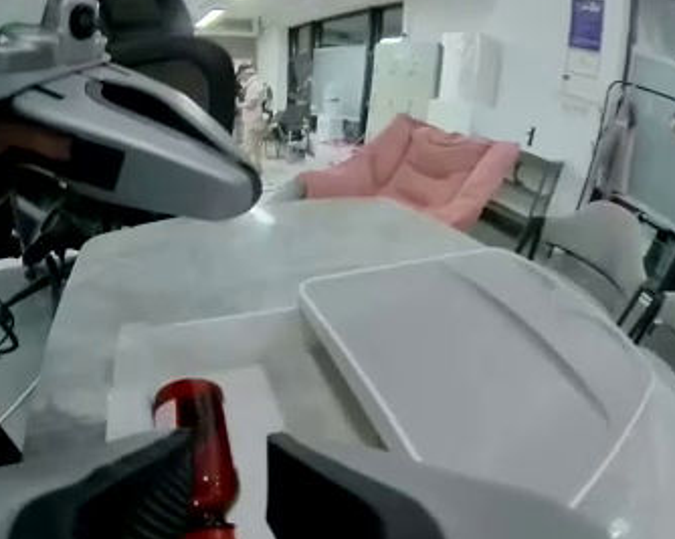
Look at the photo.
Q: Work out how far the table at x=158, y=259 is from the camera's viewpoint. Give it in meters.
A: 0.367
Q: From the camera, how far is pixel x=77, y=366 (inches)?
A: 7.8
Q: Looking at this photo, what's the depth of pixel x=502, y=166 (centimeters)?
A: 120.0
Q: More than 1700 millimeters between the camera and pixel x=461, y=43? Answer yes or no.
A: yes
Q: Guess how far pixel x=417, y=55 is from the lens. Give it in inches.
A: 118.5
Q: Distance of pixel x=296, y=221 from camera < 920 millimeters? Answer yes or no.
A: yes
